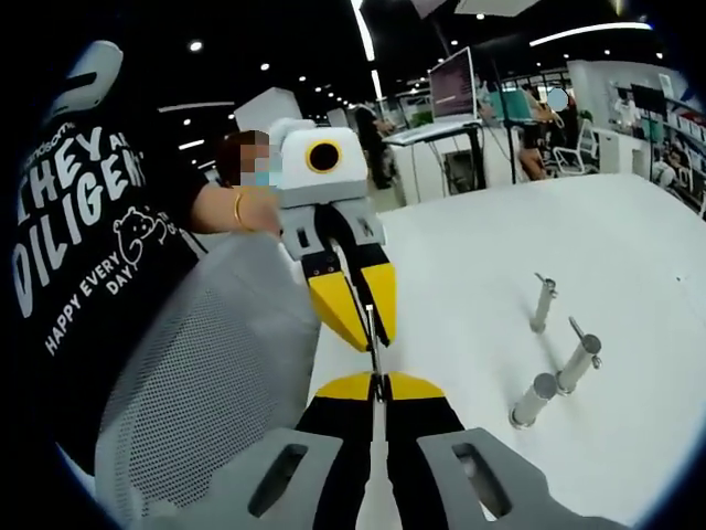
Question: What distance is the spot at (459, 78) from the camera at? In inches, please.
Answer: 19in

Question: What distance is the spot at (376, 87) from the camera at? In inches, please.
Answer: 149in

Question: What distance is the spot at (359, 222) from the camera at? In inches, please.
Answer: 7in

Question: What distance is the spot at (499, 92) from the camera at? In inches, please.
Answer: 44in

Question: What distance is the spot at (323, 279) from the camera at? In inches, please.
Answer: 5in

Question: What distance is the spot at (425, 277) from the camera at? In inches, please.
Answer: 13in

